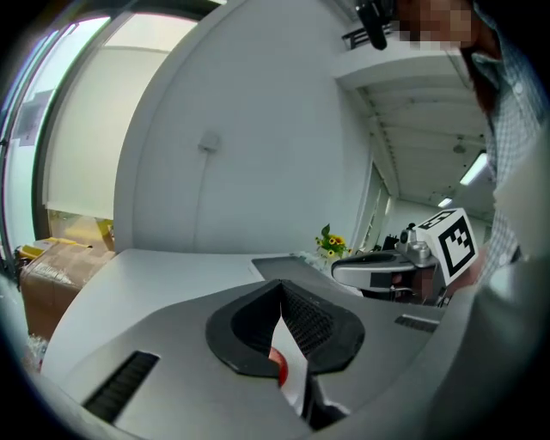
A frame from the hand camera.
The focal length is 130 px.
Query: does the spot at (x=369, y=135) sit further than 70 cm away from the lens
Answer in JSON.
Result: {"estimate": true}
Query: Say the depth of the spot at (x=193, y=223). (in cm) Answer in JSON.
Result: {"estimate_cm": 54.7}
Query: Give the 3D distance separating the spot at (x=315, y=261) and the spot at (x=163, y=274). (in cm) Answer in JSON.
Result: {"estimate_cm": 61.4}
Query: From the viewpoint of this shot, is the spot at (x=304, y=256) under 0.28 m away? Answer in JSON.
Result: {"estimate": false}
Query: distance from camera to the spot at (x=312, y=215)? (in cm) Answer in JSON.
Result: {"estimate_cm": 103.6}
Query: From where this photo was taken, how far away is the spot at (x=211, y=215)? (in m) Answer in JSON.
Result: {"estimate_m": 0.590}
